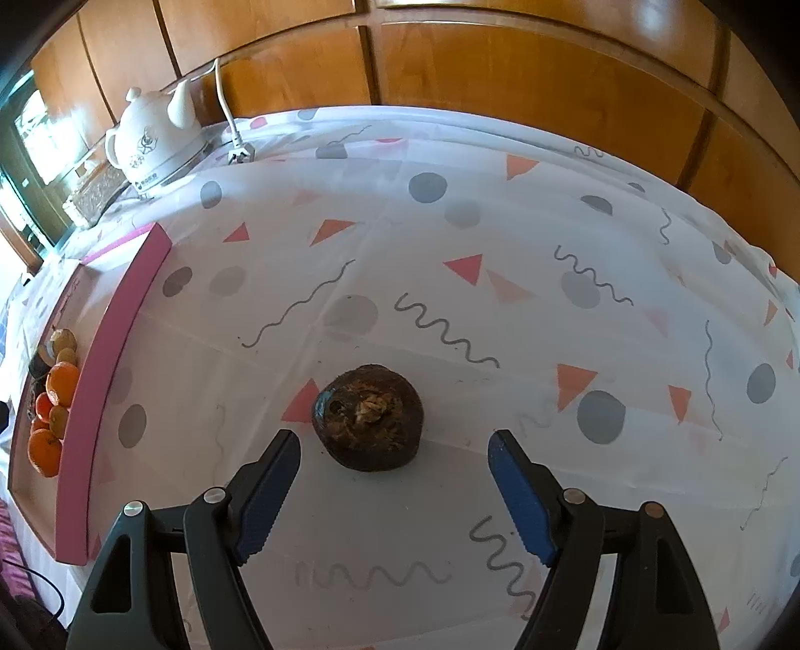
> Sweeping a vertical line from the image's left edge toward its right, would it reach the kettle at (170,134) before the dark fruit at (368,414)?
yes
> Scrolling through this picture from its lower end, which of the dark fruit at (368,414) or the kettle at (170,134) do you come across first?
the dark fruit
> Tapping the kettle at (170,134) on its left side as the camera sees it: will that move the kettle at (170,134) away from the dark fruit at (368,414)?
no
> If the photo were flipped upside down, which of the kettle at (170,134) or the dark fruit at (368,414) would end up nearer the bottom edge?
the kettle
